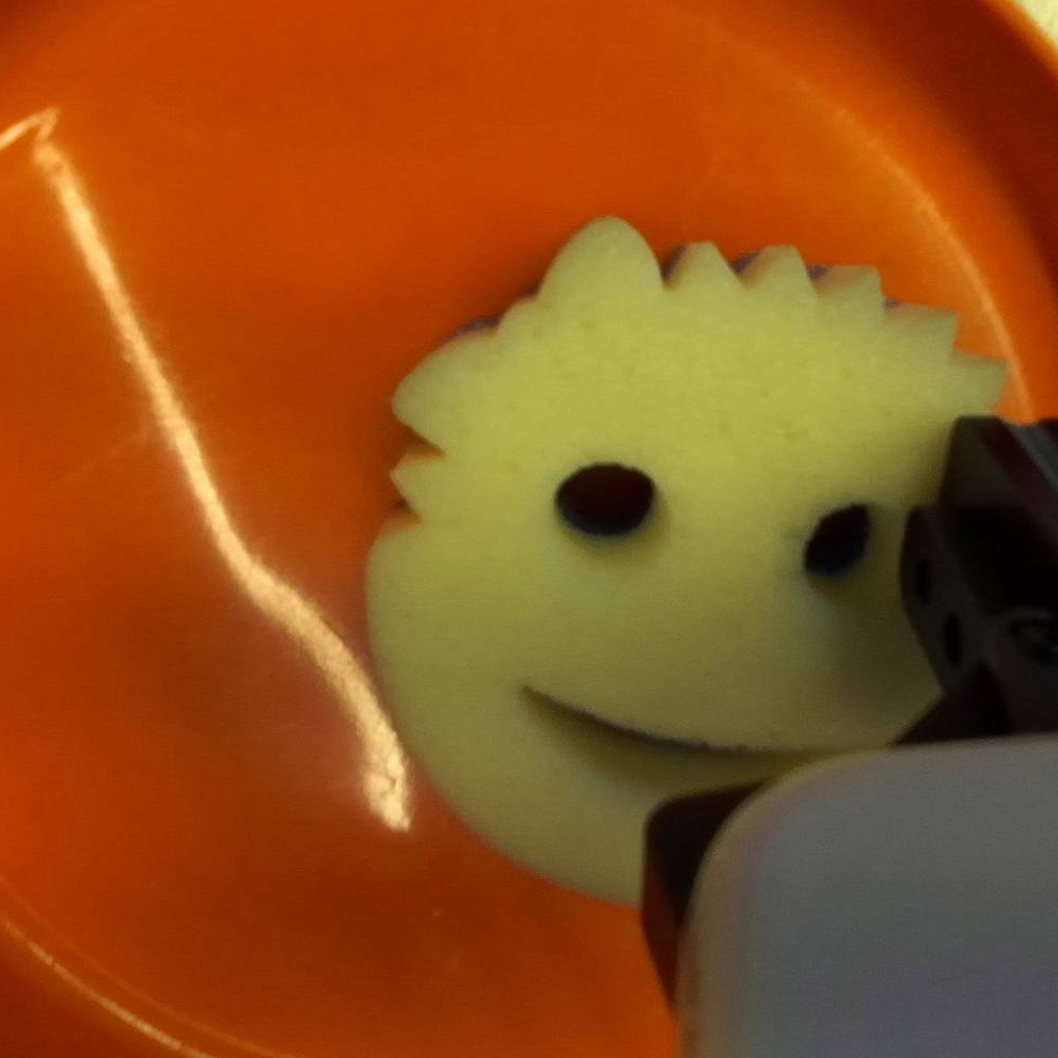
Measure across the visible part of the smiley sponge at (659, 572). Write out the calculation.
Real size ~ 10.0 cm
Edge pixels: (590, 894), (727, 262)
Size in pixels = sqrt((727 - 590)**2 + (894 - 262)**2) = 647 px
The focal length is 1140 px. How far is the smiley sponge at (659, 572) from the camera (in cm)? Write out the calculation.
Distance = focal length * real size / size in pixels = 1140 * 10.0 / 647 = 17.6 cm
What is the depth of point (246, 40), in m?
0.18
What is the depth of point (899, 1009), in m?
0.07
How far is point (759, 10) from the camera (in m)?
0.18
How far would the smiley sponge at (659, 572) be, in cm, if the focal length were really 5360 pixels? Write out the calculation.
Distance = focal length * real size / size in pixels = 5360 * 10.0 / 647 = 82.8 cm
